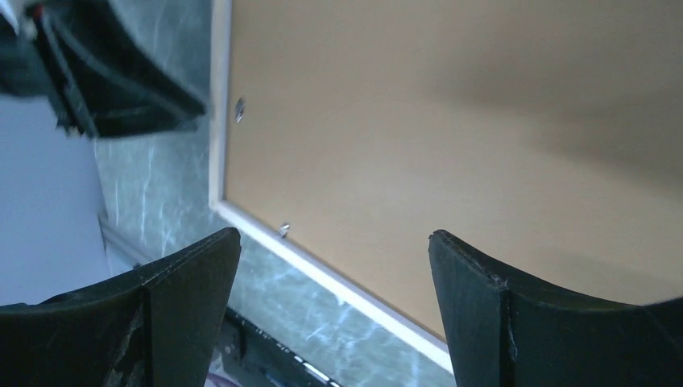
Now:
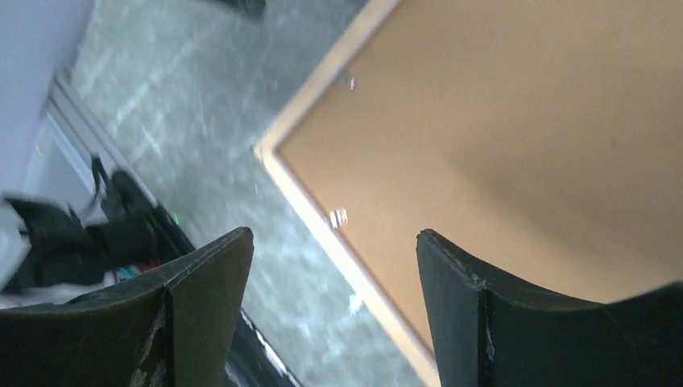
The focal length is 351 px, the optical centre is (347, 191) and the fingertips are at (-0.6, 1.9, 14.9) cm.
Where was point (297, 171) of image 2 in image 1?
[243, 206]
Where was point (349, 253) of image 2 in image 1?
[312, 259]
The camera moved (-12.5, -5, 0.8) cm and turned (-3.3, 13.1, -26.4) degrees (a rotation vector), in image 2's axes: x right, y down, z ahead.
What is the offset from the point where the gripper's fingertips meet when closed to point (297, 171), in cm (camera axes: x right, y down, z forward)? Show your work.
Match in image 1: (243, 206)
Lens distortion: small
With the camera's turn undone = (243, 206) rotated by (3.3, -13.1, 26.4) degrees = (160, 115)
Shift in x = 160 - 297 = -137 px
Pixels from centre = 160 - 347 = -187 px
Depth = (focal length * move right - pixels from centre * move ahead) / shift = (351 * (-12.5) - (-187) * 0.8) / (-137) = (-4387.5 - (-149.6)) / (-137) = -4237.9 / (-137) = 30.9 cm
Right of the camera = (x - centre x) * depth / focal length = (297 - 347) * 30.9 / 351 = -4.4 cm
Down from the camera = (y - centre y) * depth / focal length = (171 - 191) * 30.9 / 351 = -1.8 cm
From the fingertips = (right, down, depth) - fingertips = (-4.4, -1.8, 30.9) - (-0.6, 1.9, 14.9) = (-3.8, -3.7, 16.0) cm
Would the fingertips close on that exact spot? no
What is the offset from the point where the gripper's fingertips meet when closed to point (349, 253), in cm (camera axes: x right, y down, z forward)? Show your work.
Match in image 1: (312, 259)
Lens distortion: small
With the camera's turn undone = (312, 259) rotated by (3.3, -13.1, 26.4) degrees = (207, 200)
Shift in x = 207 - 349 = -142 px
Pixels from centre = 207 - 347 = -140 px
Depth = (focal length * move right - pixels from centre * move ahead) / shift = (351 * (-12.5) - (-140) * 0.8) / (-142) = (-4387.5 - (-112)) / (-142) = -4275.5 / (-142) = 30.1 cm
Right of the camera = (x - centre x) * depth / focal length = (349 - 347) * 30.1 / 351 = 0.2 cm
Down from the camera = (y - centre y) * depth / focal length = (253 - 191) * 30.1 / 351 = 5.3 cm
From the fingertips = (right, down, depth) - fingertips = (0.2, 5.3, 30.1) - (-0.6, 1.9, 14.9) = (0.8, 3.4, 15.2) cm
Would the fingertips close on that exact spot? no
